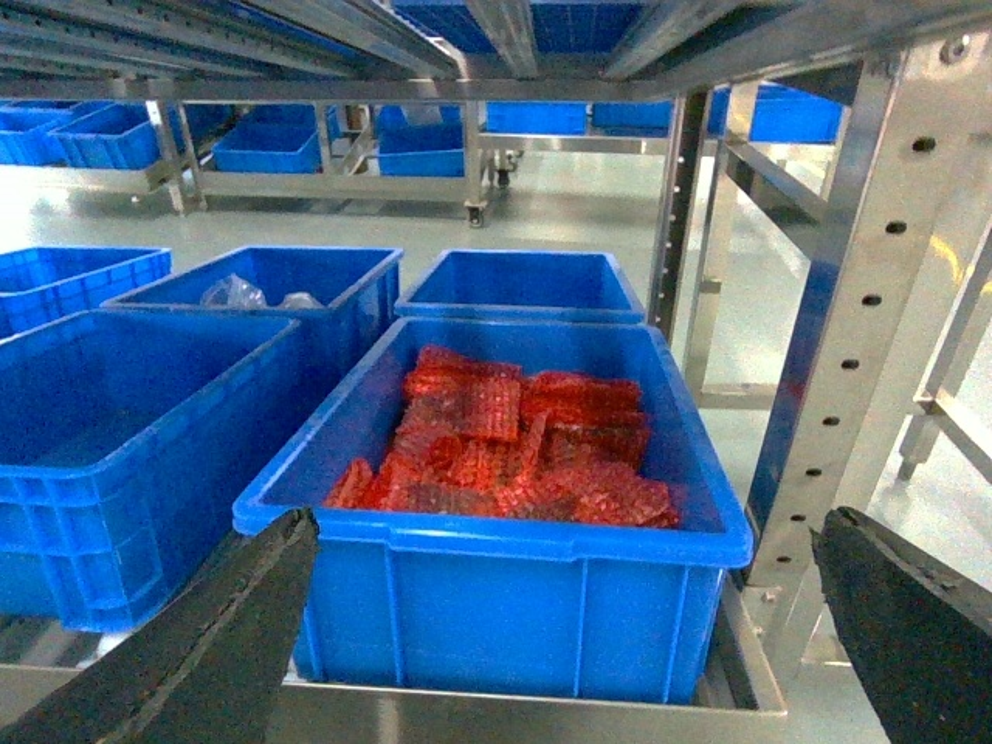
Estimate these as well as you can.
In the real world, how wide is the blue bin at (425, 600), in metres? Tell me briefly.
The width of the blue bin at (425, 600) is 0.346 metres.
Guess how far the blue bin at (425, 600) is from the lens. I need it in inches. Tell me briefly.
Relative to the camera, the blue bin at (425, 600) sits at a depth of 17.4 inches.
